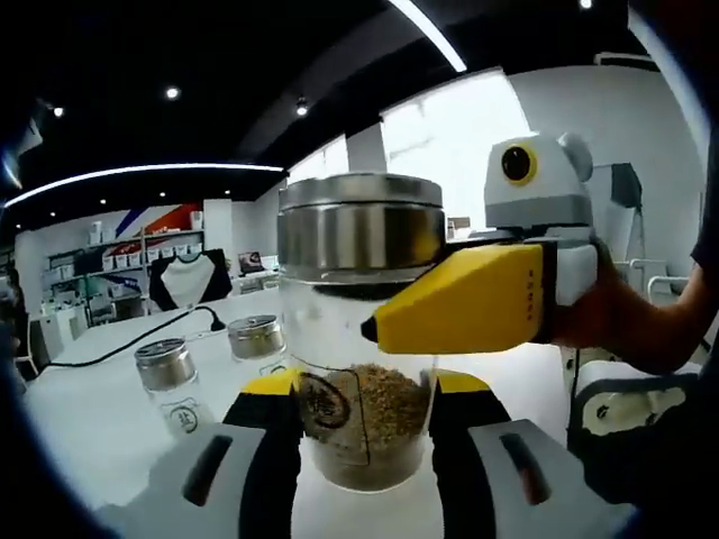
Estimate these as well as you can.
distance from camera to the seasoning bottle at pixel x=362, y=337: 2.8 in
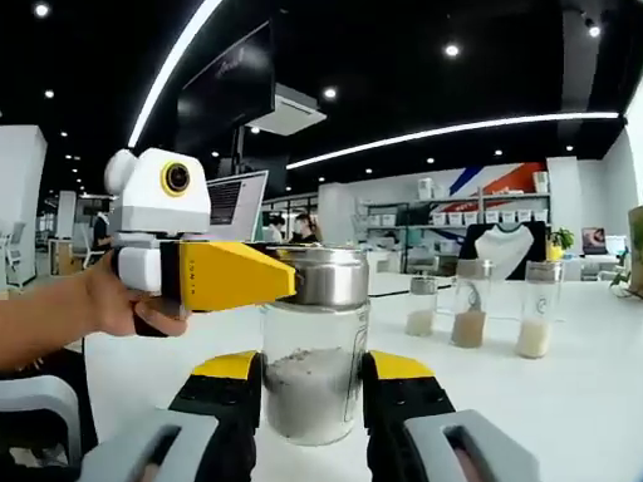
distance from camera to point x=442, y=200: 191.8 in
